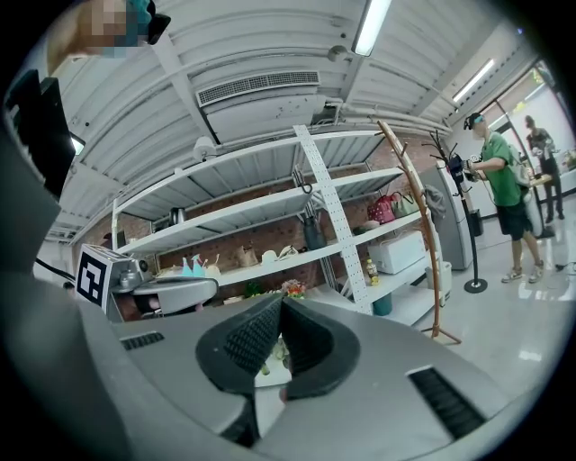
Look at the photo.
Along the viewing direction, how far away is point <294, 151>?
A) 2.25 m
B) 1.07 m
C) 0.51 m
B
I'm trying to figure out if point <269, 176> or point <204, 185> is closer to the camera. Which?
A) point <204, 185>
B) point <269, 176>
A
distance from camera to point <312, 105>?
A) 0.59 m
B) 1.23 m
B
